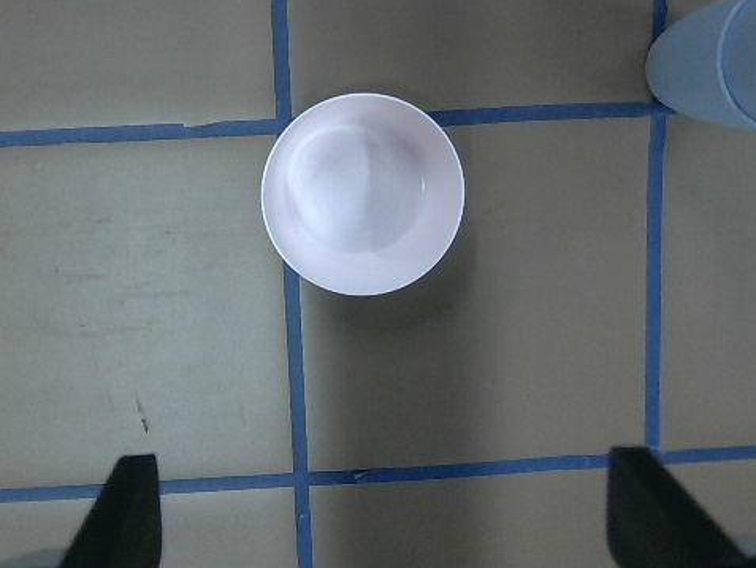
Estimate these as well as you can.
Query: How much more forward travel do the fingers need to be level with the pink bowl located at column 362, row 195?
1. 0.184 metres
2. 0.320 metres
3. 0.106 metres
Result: 2. 0.320 metres
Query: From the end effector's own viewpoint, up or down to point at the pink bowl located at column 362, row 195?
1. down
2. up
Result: 2. up
